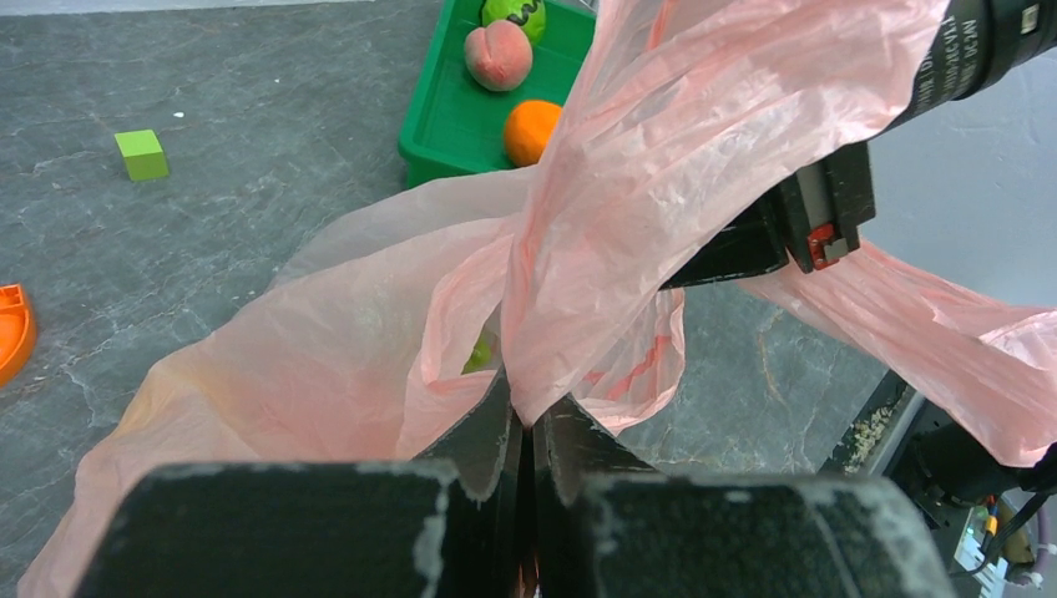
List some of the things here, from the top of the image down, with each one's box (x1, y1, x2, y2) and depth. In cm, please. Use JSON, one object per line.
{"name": "green plastic bin", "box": [399, 0, 595, 188], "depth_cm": 55.1}
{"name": "peach", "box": [465, 20, 533, 91], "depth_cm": 55.9}
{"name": "orange fruit", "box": [504, 100, 562, 167], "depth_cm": 50.2}
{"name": "green cube", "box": [115, 130, 168, 181], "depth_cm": 38.2}
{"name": "orange plastic container", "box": [0, 285, 36, 386], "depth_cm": 30.1}

